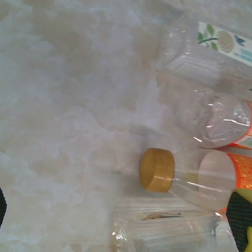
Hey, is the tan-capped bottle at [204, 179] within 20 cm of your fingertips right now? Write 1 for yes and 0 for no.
1
